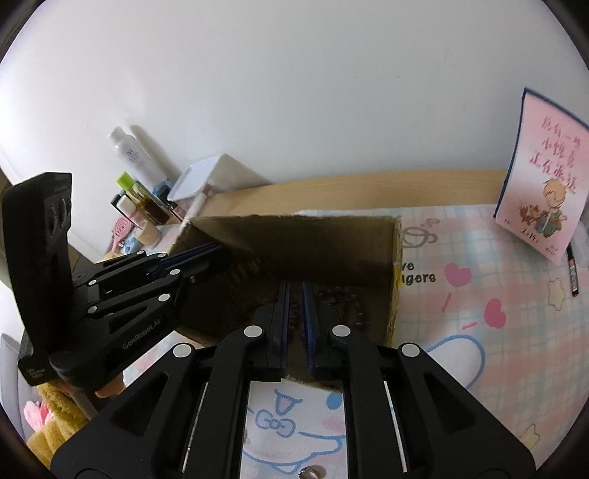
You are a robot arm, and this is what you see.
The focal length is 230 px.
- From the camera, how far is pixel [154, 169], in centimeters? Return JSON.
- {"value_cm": 39.3}
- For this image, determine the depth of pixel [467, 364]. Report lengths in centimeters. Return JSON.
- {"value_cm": 13.0}
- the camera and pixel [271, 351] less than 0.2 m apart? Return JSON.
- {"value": true}
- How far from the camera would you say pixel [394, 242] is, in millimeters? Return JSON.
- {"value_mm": 123}
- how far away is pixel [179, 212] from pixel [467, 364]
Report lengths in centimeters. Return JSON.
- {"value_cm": 49.5}
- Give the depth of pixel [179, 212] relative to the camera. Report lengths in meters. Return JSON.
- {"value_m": 0.406}
